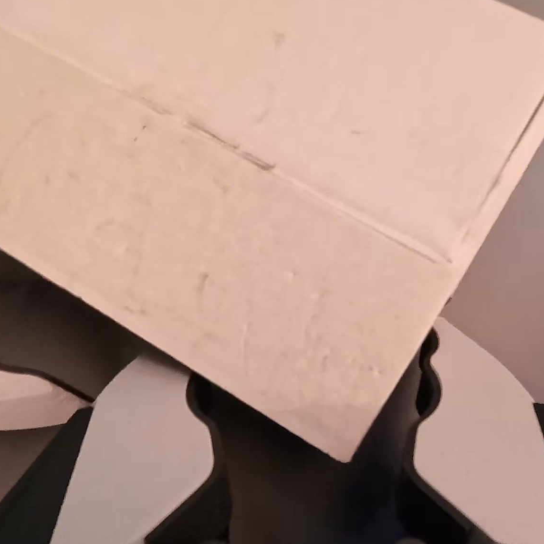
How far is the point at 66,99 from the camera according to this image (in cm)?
11.8

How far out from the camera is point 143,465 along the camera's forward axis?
0.072m

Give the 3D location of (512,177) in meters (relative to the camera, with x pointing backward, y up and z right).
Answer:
(-0.097, 0.023, 0.062)

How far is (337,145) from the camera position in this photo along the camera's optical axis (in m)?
0.105

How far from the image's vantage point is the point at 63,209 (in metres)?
0.110

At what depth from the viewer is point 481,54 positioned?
0.117 m

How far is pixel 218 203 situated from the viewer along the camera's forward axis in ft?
0.336

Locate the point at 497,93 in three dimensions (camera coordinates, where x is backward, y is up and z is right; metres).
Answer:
(-0.110, 0.048, 0.063)

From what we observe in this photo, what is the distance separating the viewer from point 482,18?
0.124 meters

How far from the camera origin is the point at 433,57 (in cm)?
11.7

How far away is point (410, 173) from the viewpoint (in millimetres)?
99

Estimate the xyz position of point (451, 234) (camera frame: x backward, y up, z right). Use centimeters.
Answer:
(-9.1, 0.8, 4.4)
